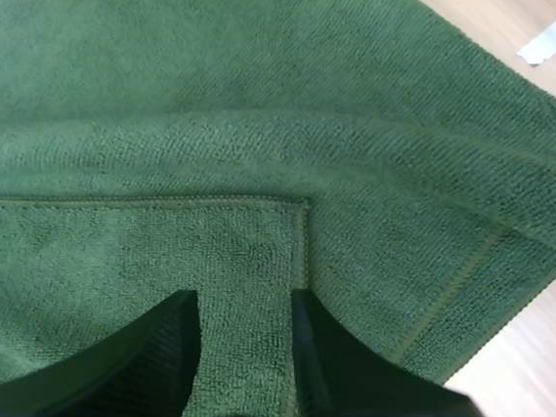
Question: I want to know how far the towel at [260, 95] is from the camera. Measure in millimetres. Leave out the unit.
Answer: 193

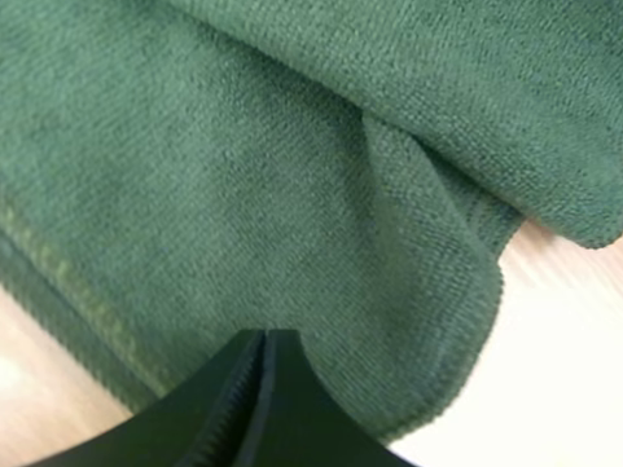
Question: I want to know how far the towel at [288, 110] is from the camera. Measure in millimetres. Leave out the unit.
Answer: 132

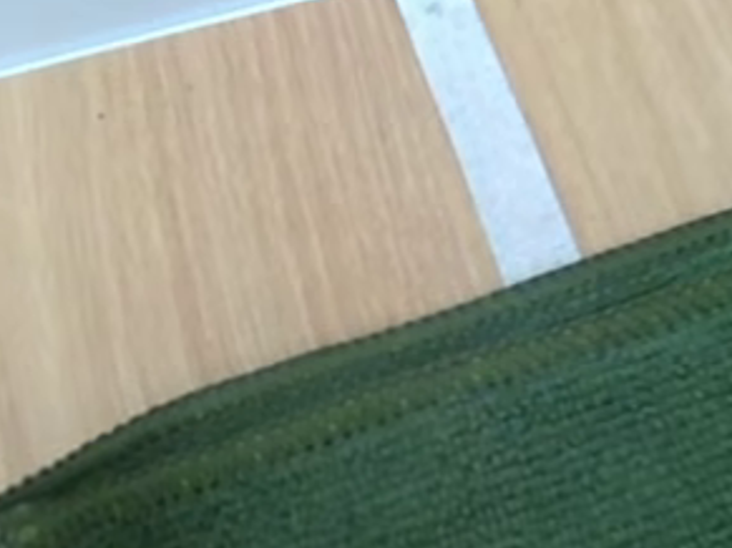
Question: I want to know how far the spot at pixel [572, 167] is from the camera. Measure in millimetres. Leave out the unit.
Answer: 152

